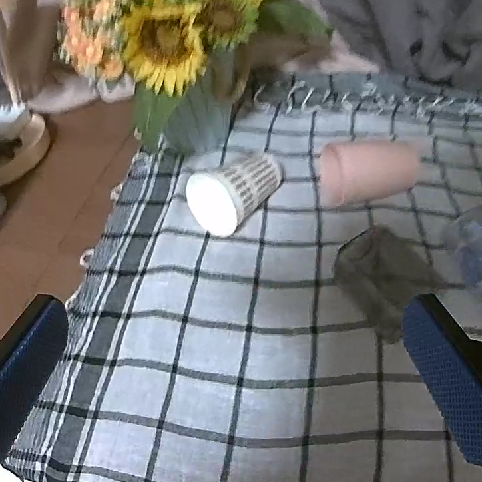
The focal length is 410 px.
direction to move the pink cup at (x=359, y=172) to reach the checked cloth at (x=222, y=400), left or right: left
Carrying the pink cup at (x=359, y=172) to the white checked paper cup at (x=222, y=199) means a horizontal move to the left in the frame.
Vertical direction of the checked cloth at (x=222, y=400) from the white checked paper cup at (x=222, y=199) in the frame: down
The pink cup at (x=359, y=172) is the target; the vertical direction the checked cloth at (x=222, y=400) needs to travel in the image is up.
